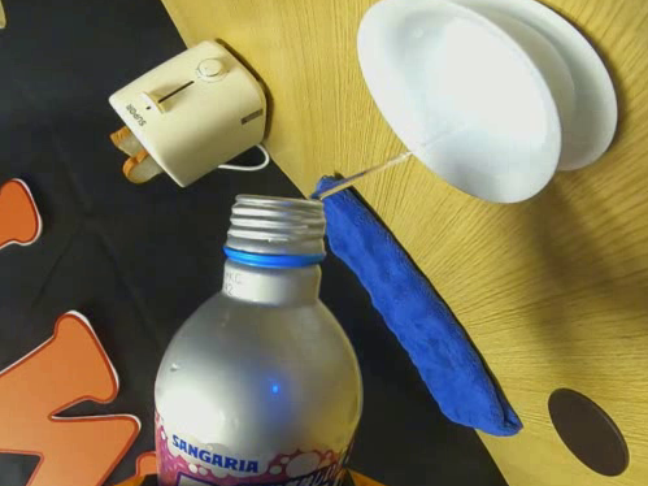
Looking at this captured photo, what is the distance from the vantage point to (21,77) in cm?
50.5

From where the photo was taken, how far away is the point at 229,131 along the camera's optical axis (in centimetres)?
47.7

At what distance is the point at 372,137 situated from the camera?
13.24 inches

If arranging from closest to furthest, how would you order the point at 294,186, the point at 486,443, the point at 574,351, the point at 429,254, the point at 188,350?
the point at 188,350 < the point at 574,351 < the point at 429,254 < the point at 486,443 < the point at 294,186

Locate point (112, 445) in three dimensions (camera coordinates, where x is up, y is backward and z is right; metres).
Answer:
(-0.296, -0.430, -0.272)

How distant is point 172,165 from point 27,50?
40.7 cm

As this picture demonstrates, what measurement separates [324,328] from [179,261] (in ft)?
1.652

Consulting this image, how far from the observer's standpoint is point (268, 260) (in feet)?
0.329

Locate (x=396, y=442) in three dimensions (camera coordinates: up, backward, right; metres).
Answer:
(-0.289, -0.485, 0.108)

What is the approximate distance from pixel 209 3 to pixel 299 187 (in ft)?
1.131

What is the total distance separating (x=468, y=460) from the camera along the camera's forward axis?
0.480 metres

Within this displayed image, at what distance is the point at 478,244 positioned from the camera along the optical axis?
0.295 meters

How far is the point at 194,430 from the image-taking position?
0.088 m

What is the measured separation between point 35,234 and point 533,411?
73.6 cm

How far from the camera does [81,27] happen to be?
52.0 cm

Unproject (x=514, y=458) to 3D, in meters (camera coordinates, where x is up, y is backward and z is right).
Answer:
(-0.282, -0.417, 0.257)

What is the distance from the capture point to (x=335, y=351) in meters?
0.106

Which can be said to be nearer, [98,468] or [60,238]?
[98,468]

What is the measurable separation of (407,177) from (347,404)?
26.0cm

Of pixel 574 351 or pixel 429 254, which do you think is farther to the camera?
pixel 429 254

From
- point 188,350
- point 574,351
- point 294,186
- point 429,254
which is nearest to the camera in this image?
point 188,350

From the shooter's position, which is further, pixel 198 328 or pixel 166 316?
pixel 166 316

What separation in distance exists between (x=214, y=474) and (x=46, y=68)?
722 mm
